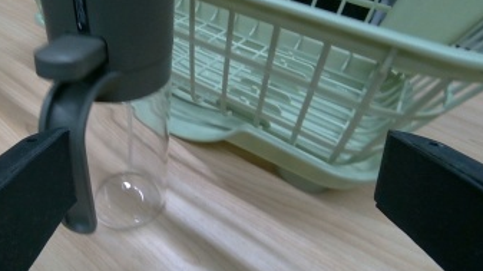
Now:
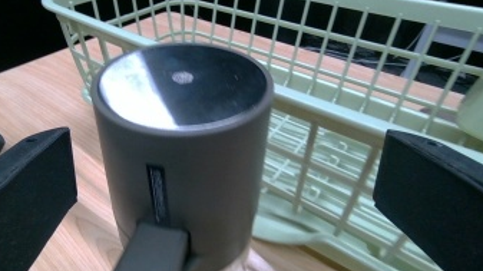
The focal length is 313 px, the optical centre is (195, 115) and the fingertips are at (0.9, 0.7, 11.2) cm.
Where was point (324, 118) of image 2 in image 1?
[239, 1]
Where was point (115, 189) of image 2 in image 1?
[44, 4]
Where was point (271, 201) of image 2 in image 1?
[208, 114]
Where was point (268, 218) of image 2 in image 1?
[203, 126]
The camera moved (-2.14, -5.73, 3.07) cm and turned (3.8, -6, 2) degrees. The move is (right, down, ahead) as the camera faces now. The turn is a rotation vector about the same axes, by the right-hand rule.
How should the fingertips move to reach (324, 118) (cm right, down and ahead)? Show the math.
Match in image 1: (239, 1)
Lens distortion: small
Without the rotation = (239, 1) rotated by (-3.8, 6, -2) degrees = (268, 20)
Disparity in y = 20 - 118 = -98 px
Pixels from centre = 20 - 115 = -95 px
Depth = (focal length · move down - pixels from centre · move ahead) / disparity = (313 · (-5.73) - (-95) · 3.07) / (-98) = (-1793.49 - (-291.65)) / (-98) = -1501.84 / (-98) = 15.3 cm
Right of the camera = (x - centre x) · depth / focal length = (324 - 195) · 15.3 / 313 = 6.3 cm
Down from the camera = (y - centre y) · depth / focal length = (118 - 115) · 15.3 / 313 = 0.1 cm
Offset = (right, down, depth) - fingertips = (6.3, 0.1, 15.3) - (0.9, 0.7, 11.2) = (5.4, -0.6, 4.1) cm
Would closing now pinch that exact spot? no
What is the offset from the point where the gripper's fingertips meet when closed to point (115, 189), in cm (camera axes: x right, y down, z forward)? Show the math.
Match in image 1: (44, 4)
Lens distortion: small
Without the rotation = (44, 4) rotated by (-3.8, 6, -2) degrees = (82, 35)
Disparity in y = 35 - 189 = -154 px
Pixels from centre = 35 - 115 = -80 px
Depth = (focal length · move down - pixels from centre · move ahead) / disparity = (313 · (-5.73) - (-80) · 3.07) / (-154) = (-1793.49 - (-245.6)) / (-154) = -1547.89 / (-154) = 10.1 cm
Right of the camera = (x - centre x) · depth / focal length = (115 - 195) · 10.1 / 313 = -2.6 cm
Down from the camera = (y - centre y) · depth / focal length = (189 - 115) · 10.1 / 313 = 2.4 cm
Offset = (right, down, depth) - fingertips = (-2.6, 2.4, 10.1) - (0.9, 0.7, 11.2) = (-3.5, 1.7, -1.1) cm
Would closing now pinch that exact spot? maybe
